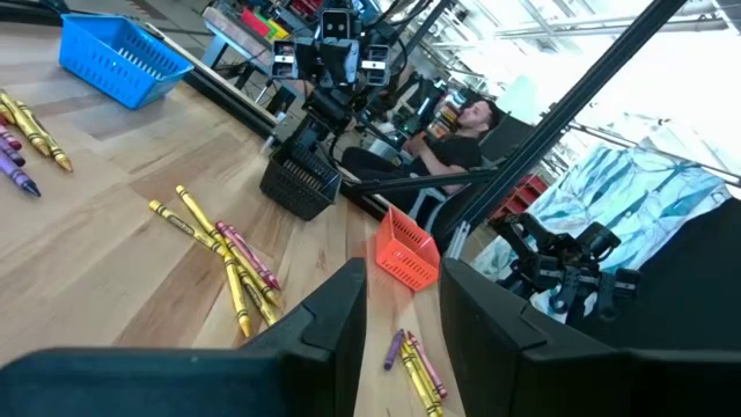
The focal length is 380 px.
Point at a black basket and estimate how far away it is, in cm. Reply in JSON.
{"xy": [299, 183], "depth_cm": 52.7}
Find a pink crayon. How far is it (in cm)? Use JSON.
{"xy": [412, 339], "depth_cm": 48.3}
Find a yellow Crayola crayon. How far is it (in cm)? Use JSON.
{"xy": [237, 293], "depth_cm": 34.1}
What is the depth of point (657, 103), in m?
3.112
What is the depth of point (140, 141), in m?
0.433
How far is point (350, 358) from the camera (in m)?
0.069
